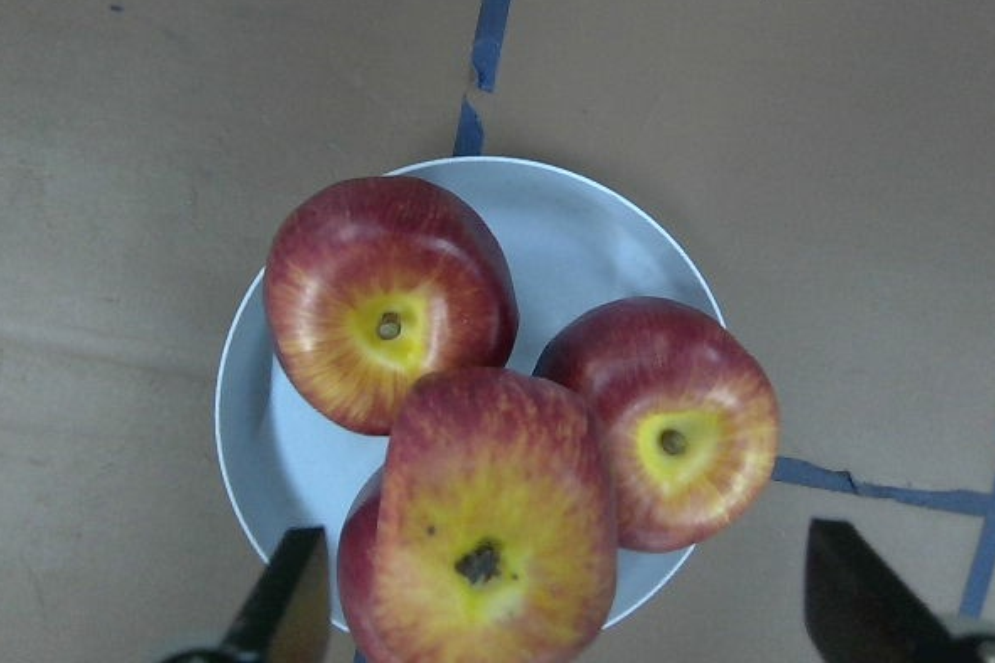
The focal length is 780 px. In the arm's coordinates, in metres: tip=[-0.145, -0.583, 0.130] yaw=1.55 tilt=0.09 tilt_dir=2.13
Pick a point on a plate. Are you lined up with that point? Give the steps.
Plate: at (581, 249)
Going straight down, the gripper lands at: (560, 535)
Error right in the image: about 0.025 m
Error up in the image: about 0.055 m
Image right, in the arm's axes = (cos(yaw), sin(yaw)) = (cos(1.55), sin(1.55)) = (0.021, 1.000)
Image up, in the arm's axes = (-sin(yaw), cos(yaw)) = (-1.000, 0.021)
Move = error right * image right + error up * image up = 0.025 * (0.021, 1.000) + 0.055 * (-1.000, 0.021) = (-0.054, 0.026) m
Goal = tip + move = (-0.145, -0.583) + (-0.054, 0.026) = (-0.199, -0.557) m
Distance to move = sqrt((-0.054)^2 + 0.026^2) = 0.060 m
Lined up (within 0.02 m)? 0.060 >= 0.02, so no
